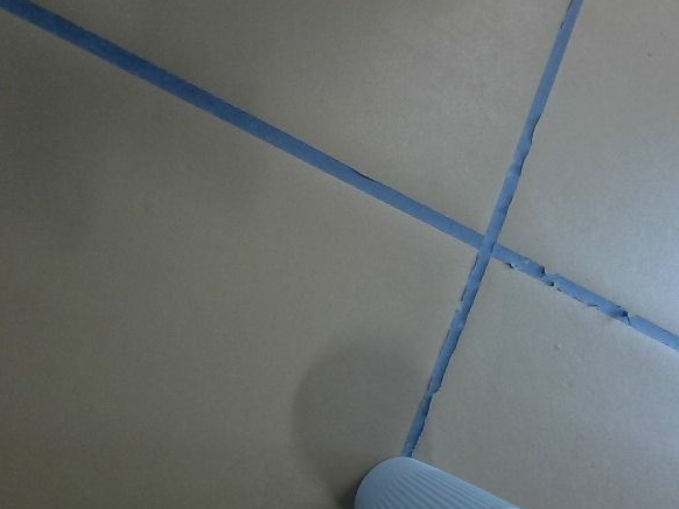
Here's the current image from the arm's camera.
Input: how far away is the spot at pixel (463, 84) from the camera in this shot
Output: 34.7cm
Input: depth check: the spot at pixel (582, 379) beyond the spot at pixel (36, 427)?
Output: Yep
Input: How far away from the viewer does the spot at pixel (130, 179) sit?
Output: 28.6cm
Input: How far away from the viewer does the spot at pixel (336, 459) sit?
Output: 32.1cm
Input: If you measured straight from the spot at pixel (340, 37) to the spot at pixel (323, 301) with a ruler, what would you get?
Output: 15.5cm
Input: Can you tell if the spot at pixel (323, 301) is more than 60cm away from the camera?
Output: Nope
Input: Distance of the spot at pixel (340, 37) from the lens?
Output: 32.2cm
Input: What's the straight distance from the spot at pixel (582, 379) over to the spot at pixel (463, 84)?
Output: 22.0cm
